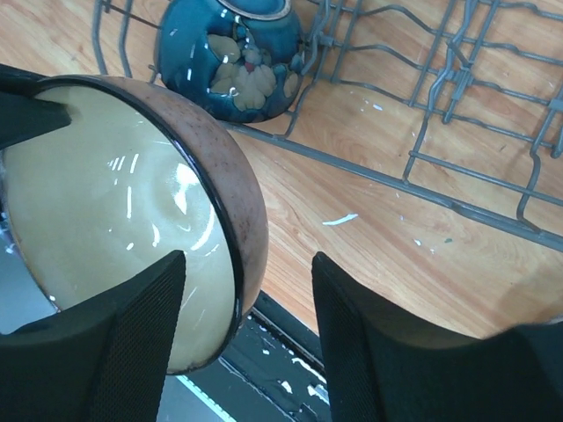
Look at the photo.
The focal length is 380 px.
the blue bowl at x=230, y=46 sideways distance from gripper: 1.5 cm left
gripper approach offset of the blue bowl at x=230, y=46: 16.2 cm
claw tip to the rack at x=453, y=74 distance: 25.3 cm
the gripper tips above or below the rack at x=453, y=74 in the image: below
